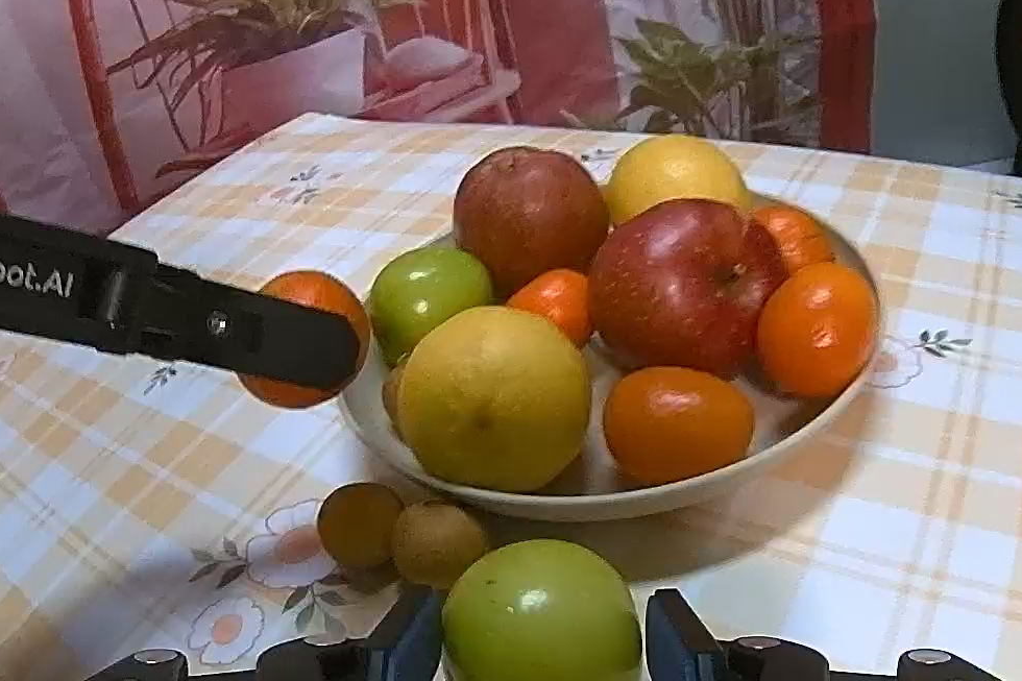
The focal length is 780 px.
<question>Relative to where the fruit plate @ column 594, row 470 is, is the green apple @ column 537, row 621 farther from the lens or closer to it?</question>
<answer>Closer.</answer>
<question>Toward the orange @ column 671, row 423, how far does the red apple @ column 682, row 287 need to go in each camera direction: left/right, up/down, forward/back? I need it in inches.</question>
<answer>Left by 0.2 in, down by 1.6 in, back by 0.6 in.</answer>
<question>To land on the fruit plate @ column 594, row 470, should the green apple @ column 537, row 621 move up or down on screen?</question>
<answer>Up.</answer>
<question>Is the width of the red apple @ column 682, row 287 larger than 1 in? Yes or no?</question>
<answer>Yes.</answer>
